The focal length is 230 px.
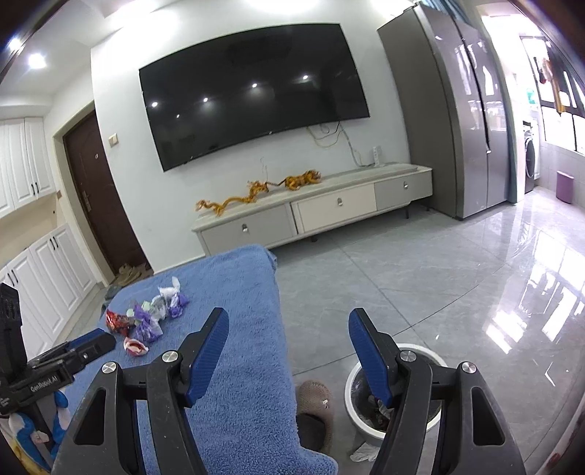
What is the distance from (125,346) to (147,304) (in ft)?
0.390

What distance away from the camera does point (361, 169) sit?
1.621m

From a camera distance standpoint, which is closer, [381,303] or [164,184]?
[381,303]

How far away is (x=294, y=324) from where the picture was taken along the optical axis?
0.996 meters

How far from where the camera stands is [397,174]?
4.732 feet

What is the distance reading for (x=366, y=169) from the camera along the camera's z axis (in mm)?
1588

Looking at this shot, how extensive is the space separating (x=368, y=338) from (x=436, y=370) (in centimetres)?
3.4

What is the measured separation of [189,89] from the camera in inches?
42.99

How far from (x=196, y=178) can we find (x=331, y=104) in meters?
1.106

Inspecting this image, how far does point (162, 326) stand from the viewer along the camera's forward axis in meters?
0.433

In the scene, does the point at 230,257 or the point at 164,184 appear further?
the point at 164,184

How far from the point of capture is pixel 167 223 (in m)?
1.534

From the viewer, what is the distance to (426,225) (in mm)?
1443

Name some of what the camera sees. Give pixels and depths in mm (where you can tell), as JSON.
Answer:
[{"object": "white trash bin", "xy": [370, 380]}, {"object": "slipper", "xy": [315, 400], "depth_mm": 572}, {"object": "white scrap", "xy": [366, 451]}]

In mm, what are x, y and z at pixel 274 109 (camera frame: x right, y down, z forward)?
(-94, -976, 1289)

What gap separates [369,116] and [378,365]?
1.817 m

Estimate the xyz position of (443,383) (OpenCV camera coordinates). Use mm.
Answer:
(58, 48, 59)

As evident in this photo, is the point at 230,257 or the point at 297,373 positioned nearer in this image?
the point at 230,257
